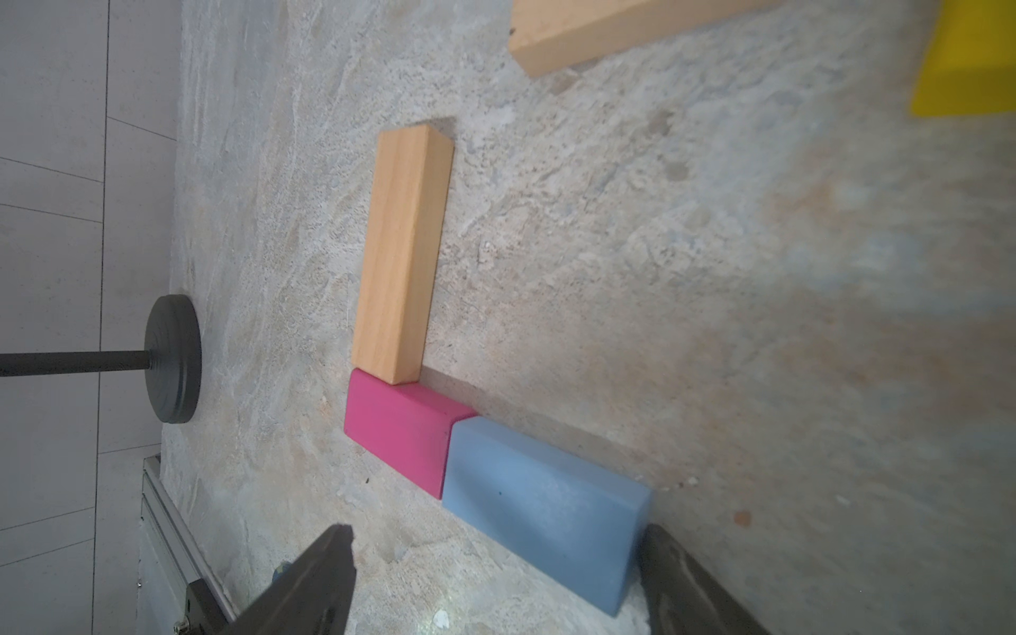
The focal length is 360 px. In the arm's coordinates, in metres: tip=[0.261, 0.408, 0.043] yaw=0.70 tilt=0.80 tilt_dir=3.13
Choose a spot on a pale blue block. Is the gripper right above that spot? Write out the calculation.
Pale blue block: pixel (544, 506)
Going straight down, the gripper lands at: (517, 523)
Error right in the image ≈ 0.009 m
Error up in the image ≈ 0.007 m
Image right, in the arm's axes = (cos(yaw), sin(yaw)) = (cos(0.70), sin(0.70)) = (0.765, 0.644)
Image up, in the arm's axes = (-sin(yaw), cos(yaw)) = (-0.644, 0.765)
Move = error right × image right + error up × image up = 0.009 × (0.765, 0.644) + 0.007 × (-0.644, 0.765) = (0.002, 0.011) m
New position = tip + move = (0.261, 0.408) + (0.002, 0.011) = (0.263, 0.419) m
Length of the move = √(0.002² + 0.011²) = 0.011 m
Lined up (within 0.02 m)? 0.011 < 0.02, so yes
